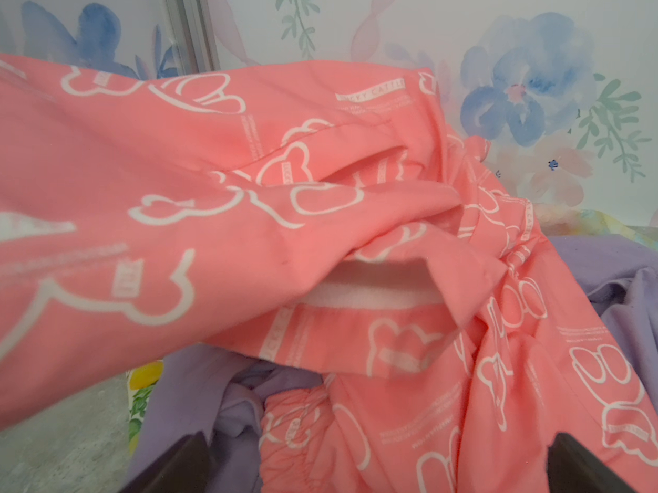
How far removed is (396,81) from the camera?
0.19 m

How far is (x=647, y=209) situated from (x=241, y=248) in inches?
21.38

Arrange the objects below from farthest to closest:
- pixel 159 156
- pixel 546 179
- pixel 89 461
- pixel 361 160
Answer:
1. pixel 546 179
2. pixel 89 461
3. pixel 361 160
4. pixel 159 156

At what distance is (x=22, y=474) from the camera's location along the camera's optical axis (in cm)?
22.6

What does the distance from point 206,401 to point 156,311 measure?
0.11 metres

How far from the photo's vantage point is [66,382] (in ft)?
0.26

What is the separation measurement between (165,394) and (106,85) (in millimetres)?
136

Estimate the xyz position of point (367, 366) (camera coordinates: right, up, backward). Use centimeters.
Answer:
(1.3, -3.6, -11.2)

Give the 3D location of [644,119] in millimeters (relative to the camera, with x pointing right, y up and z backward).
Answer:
(372, 140, -370)

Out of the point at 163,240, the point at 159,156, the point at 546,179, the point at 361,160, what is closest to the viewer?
the point at 163,240

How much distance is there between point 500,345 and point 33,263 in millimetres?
184

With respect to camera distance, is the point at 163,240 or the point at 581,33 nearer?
the point at 163,240

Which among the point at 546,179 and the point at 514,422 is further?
the point at 546,179

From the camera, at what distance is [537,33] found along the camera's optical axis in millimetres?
367

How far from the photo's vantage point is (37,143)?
0.342ft

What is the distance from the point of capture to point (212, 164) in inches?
6.30

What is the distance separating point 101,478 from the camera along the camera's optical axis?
218 millimetres

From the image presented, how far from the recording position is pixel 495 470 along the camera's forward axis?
13.5 centimetres

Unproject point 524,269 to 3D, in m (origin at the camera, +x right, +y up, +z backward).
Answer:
(0.139, -0.015, -0.232)

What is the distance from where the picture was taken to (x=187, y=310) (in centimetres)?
8.4

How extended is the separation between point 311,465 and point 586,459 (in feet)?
0.35

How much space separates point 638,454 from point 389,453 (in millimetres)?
131

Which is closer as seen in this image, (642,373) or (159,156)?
(159,156)
